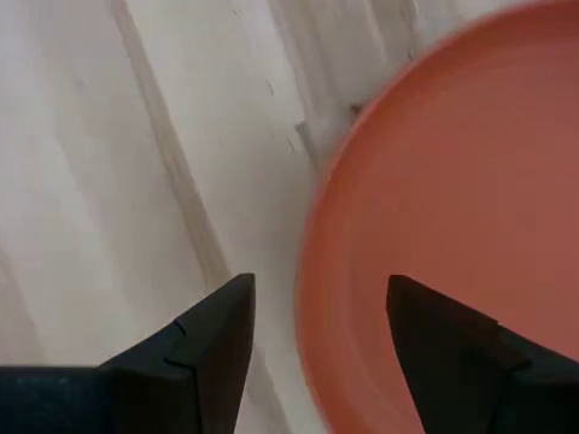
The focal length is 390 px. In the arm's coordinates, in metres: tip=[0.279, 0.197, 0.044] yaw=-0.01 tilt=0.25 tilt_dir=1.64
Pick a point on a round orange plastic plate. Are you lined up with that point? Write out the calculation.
Round orange plastic plate: pixel (495, 197)
Where the gripper would land: (317, 260)
Error right in the picture ≈ 0.066 m
Error up in the picture ≈ 0.023 m
Picture right, in the arm's axes = (cos(yaw), sin(yaw)) = (cos(-0.01), sin(-0.01)) = (1.000, -0.010)
Picture up, in the arm's axes = (-sin(yaw), cos(yaw)) = (0.010, 1.000)
Move = error right × picture right + error up × picture up = 0.066 × (1.000, -0.010) + 0.023 × (0.010, 1.000) = (0.066, 0.022) m
New position = tip + move = (0.279, 0.197) + (0.066, 0.022) = (0.345, 0.219) m
Distance to move = √(0.066² + 0.022²) = 0.070 m
Lined up (within 0.02 m)? 0.070 ≥ 0.02, so no
